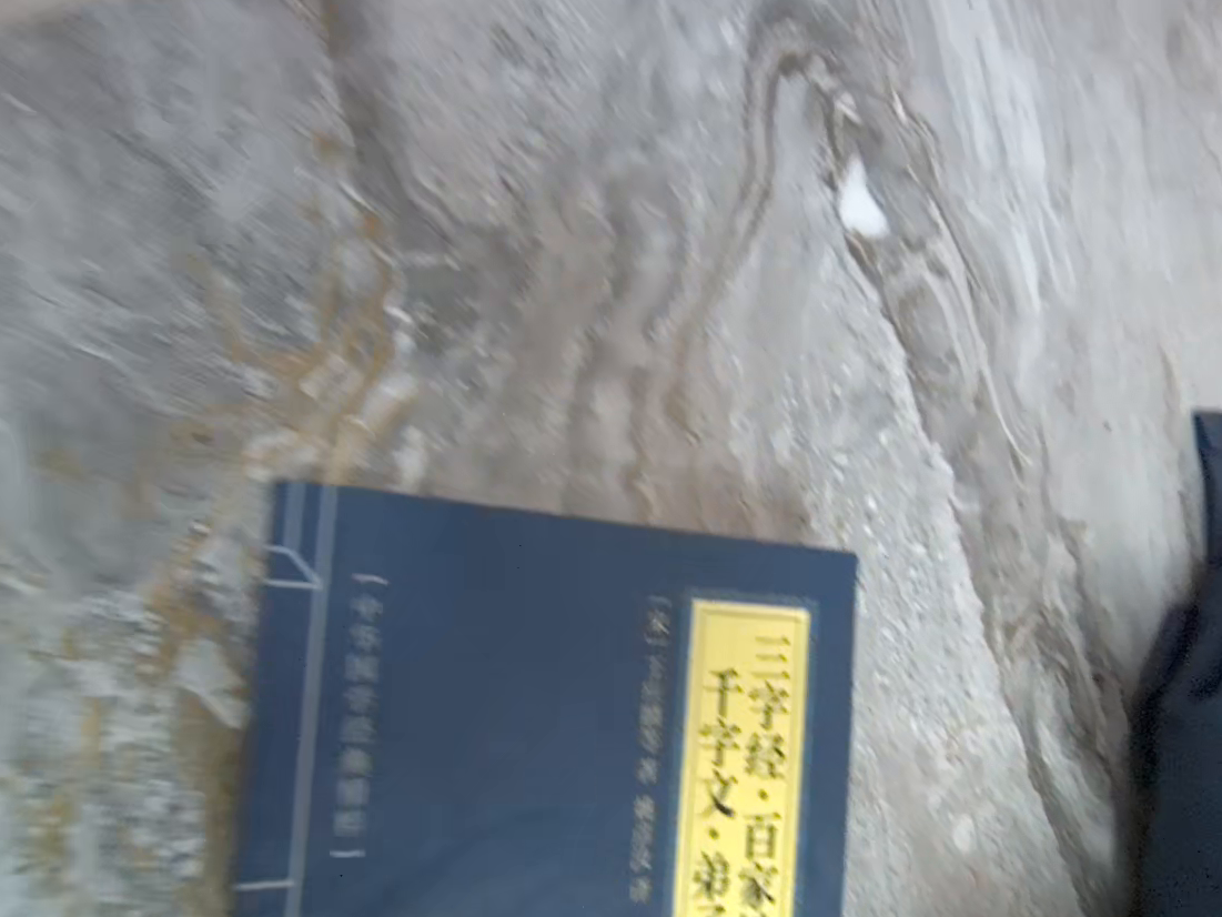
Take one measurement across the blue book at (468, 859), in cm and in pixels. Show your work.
Actual size ≈ 13.6 cm
Edge pixels: (238, 842), (840, 889)
Size in pixels = √((840 - 238)² + (889 - 842)²) = 604 px
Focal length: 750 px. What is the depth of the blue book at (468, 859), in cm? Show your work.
Depth = focal length · actual size / size in pixels = 750 · 13.6 / 604 = 16.9 cm
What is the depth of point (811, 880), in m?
0.185
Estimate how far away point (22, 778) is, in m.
0.121
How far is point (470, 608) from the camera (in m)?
0.149
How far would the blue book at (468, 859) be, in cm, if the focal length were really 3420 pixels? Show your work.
Depth = focal length · actual size / size in pixels = 3420 · 13.6 / 604 = 77.0 cm
